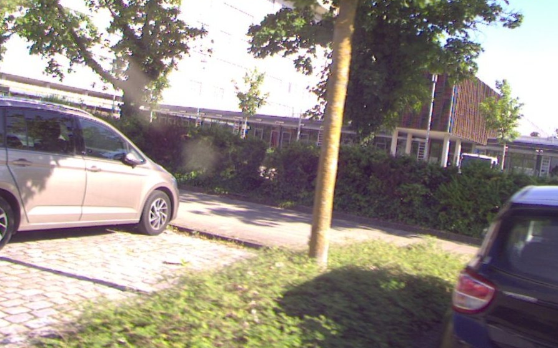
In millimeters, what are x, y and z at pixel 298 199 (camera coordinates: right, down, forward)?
(409, 524, 13402)

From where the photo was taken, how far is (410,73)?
1352cm

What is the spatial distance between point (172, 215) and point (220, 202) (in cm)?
373

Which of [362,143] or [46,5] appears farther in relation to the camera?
[46,5]

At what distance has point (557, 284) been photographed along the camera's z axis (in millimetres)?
2953

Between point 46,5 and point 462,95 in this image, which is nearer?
point 46,5

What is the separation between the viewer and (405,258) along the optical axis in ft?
21.3

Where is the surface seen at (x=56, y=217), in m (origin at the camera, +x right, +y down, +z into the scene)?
(-2.59, 0.49, 7.16)

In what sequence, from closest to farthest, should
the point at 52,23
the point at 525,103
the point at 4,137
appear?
the point at 4,137 → the point at 52,23 → the point at 525,103

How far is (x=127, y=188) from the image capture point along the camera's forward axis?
8134mm

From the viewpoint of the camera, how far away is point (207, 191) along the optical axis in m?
14.2

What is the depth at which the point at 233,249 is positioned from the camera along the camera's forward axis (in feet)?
27.9

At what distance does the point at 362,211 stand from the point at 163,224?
16.3 feet

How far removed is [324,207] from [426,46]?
9481 mm

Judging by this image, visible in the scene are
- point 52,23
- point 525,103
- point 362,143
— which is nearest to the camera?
point 362,143

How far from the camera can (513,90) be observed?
29.0 m

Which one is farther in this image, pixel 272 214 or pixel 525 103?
pixel 525 103

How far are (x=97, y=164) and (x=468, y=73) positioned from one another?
9.43 metres

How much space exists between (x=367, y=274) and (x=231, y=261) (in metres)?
2.84

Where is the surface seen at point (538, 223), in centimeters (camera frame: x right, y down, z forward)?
(140, 26, 336)

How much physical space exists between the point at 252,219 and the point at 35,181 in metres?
4.68

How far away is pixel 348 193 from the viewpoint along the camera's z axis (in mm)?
13042

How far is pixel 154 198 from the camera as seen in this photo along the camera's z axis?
8.71m
